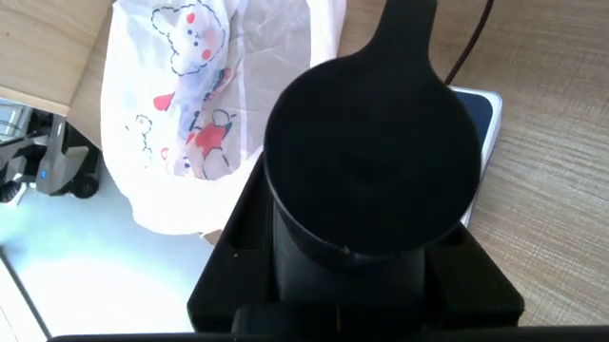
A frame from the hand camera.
the spot at (546, 167) vs the spot at (255, 71) farther = the spot at (255, 71)
the spot at (545, 174) vs the spot at (190, 151) farther = the spot at (190, 151)
the spot at (135, 194) vs the spot at (264, 69) farther = the spot at (264, 69)
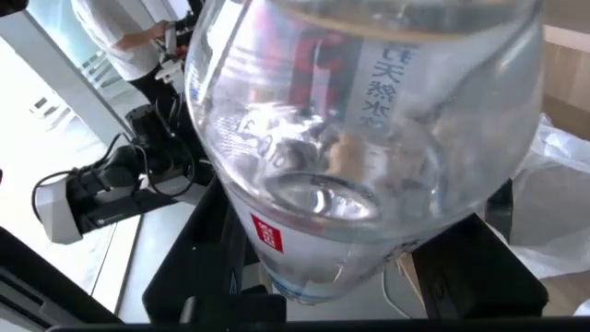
the spot at (114, 216) vs the spot at (549, 241) farther = the spot at (114, 216)
